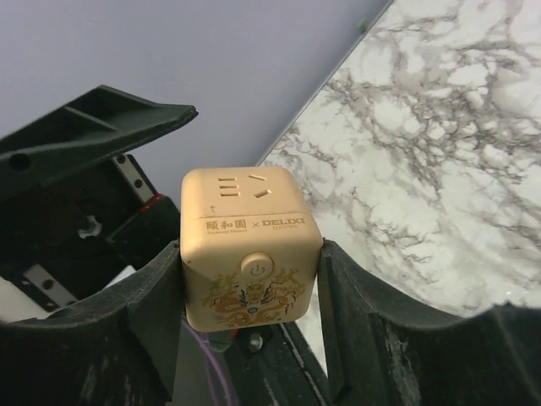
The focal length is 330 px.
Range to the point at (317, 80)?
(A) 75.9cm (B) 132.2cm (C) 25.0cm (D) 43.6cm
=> A
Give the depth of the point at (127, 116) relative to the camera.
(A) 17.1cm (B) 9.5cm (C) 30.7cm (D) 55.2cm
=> A
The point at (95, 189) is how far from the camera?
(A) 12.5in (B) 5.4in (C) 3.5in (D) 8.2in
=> D
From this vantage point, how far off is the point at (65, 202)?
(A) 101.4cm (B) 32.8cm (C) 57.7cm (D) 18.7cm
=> D
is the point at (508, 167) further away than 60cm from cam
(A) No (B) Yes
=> A
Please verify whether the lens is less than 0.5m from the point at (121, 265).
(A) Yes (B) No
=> A
